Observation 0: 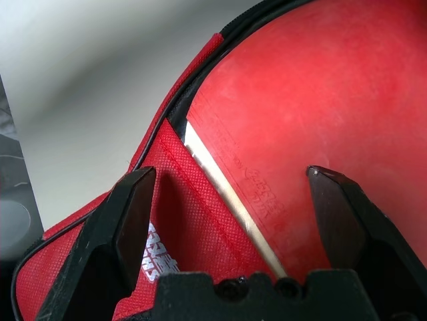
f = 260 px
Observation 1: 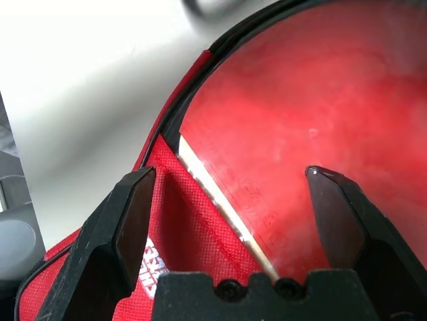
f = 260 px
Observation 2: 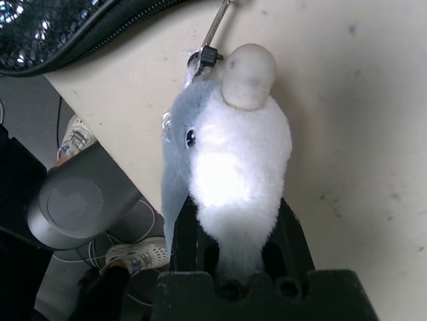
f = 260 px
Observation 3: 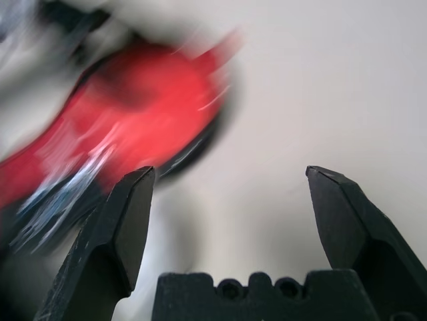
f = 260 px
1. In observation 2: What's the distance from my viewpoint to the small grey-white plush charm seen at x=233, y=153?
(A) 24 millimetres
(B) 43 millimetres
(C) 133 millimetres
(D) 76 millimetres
(D) 76 millimetres
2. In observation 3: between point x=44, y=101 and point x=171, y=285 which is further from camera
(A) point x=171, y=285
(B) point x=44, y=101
(B) point x=44, y=101
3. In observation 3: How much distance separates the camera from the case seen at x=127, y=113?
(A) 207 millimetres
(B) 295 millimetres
(B) 295 millimetres
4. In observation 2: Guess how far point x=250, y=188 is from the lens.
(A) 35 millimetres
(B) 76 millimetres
(B) 76 millimetres
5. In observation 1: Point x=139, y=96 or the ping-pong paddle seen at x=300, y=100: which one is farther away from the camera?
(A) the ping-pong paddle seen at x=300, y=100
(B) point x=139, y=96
(B) point x=139, y=96
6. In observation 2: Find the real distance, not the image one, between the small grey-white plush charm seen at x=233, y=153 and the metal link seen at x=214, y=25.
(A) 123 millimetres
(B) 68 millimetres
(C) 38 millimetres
(B) 68 millimetres
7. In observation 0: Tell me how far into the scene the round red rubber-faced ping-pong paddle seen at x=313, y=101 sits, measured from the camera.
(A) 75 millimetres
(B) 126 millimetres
(B) 126 millimetres
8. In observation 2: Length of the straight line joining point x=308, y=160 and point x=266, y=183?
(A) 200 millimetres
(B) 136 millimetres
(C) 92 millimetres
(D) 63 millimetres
(D) 63 millimetres
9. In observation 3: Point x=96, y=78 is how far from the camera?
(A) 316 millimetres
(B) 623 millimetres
(A) 316 millimetres
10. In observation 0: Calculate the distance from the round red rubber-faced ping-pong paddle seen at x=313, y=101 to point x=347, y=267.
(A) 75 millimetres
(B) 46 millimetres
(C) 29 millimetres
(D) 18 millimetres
(A) 75 millimetres
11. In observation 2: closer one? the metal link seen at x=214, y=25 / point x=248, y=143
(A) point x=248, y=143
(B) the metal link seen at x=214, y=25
(A) point x=248, y=143
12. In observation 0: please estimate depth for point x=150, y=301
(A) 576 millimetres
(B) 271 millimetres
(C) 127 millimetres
(C) 127 millimetres
